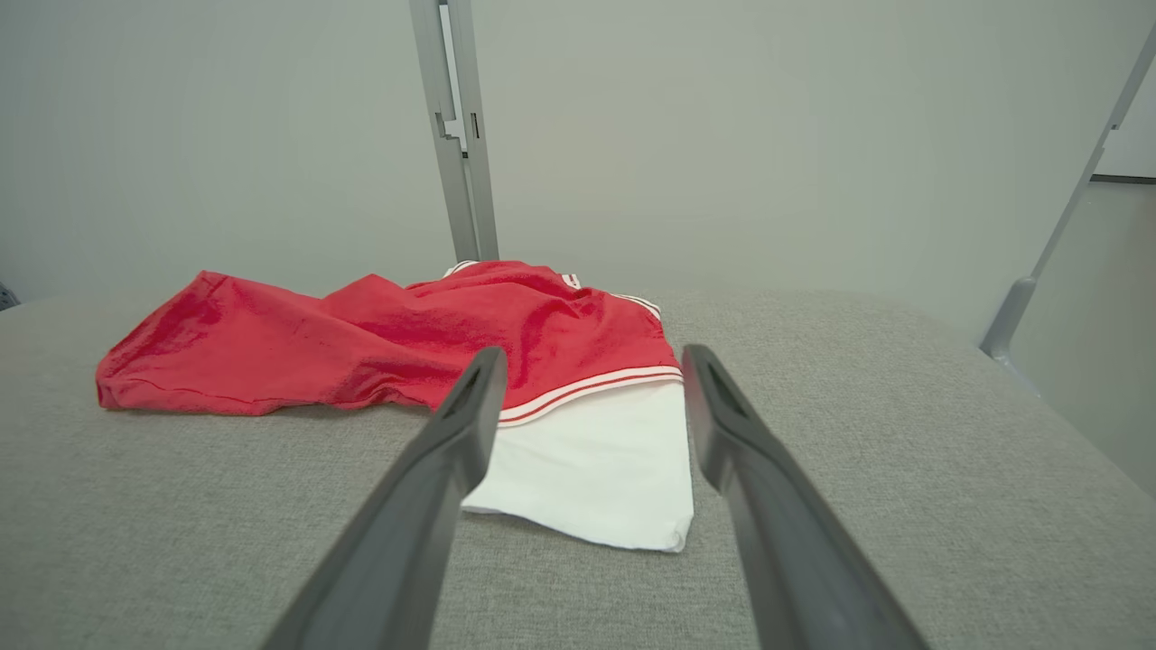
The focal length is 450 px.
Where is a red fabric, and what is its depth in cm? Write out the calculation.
Location: (247, 348)
Edges: (115, 345), (661, 330)
Span in pixels = sqrt((661 - 115)^2 + (345 - 330)^2) = 546 px
Actual span ≈ 39.9 cm
Depth = focal length * actual span / span in pixels = 450 * 39.9 / 546 = 32.9 cm
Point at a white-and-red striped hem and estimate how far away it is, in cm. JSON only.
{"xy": [527, 412], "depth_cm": 28.1}
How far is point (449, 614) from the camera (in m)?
0.19
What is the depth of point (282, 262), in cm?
79.8
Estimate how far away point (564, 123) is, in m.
0.66
